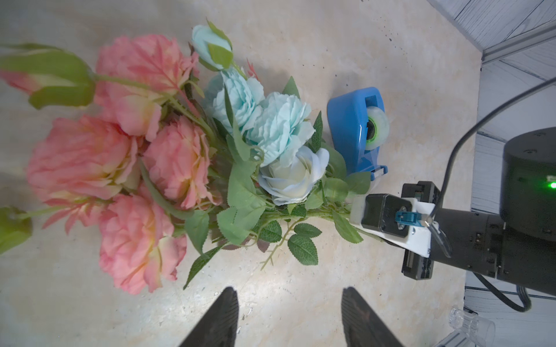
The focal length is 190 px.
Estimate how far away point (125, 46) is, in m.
0.106
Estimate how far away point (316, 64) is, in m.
0.257
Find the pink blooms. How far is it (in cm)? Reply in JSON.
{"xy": [120, 168], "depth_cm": 11.0}
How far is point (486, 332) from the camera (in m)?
0.438
